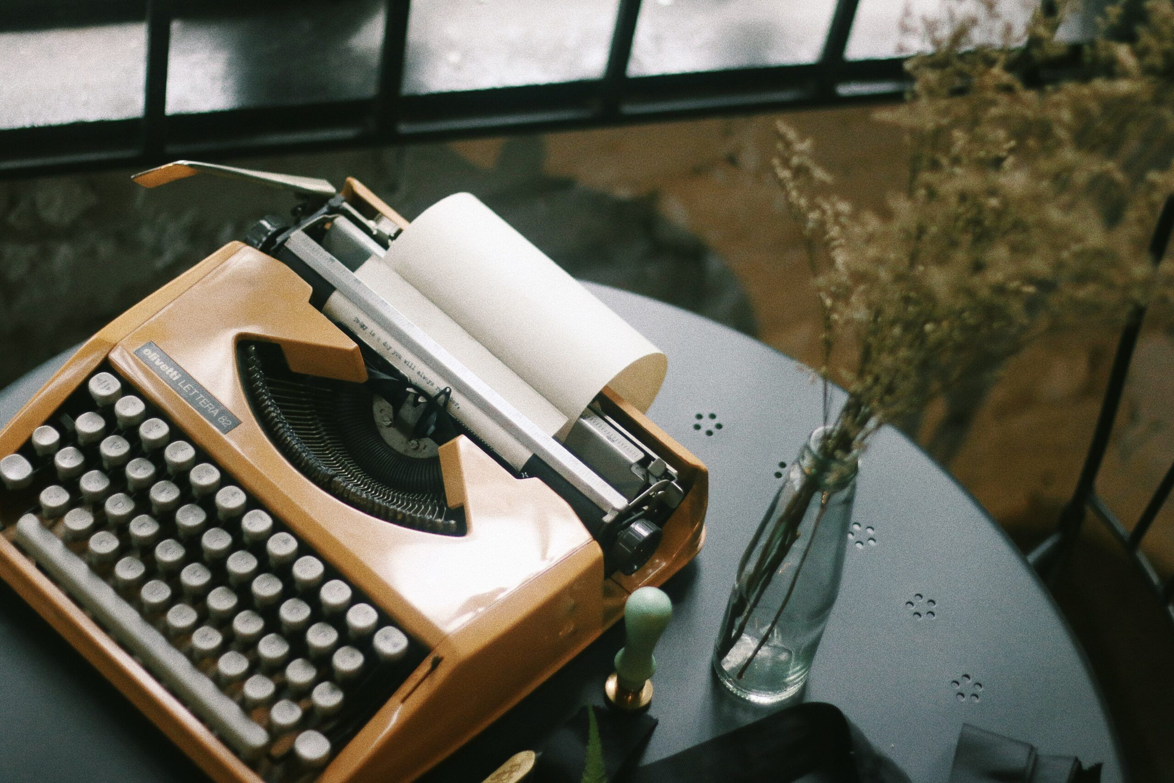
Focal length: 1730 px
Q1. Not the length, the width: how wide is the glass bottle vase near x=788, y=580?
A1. 5.4 cm

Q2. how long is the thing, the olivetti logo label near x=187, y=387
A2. 6.7 cm

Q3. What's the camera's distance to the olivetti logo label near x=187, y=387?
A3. 96.0 cm

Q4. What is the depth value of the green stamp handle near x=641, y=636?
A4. 90.2 cm

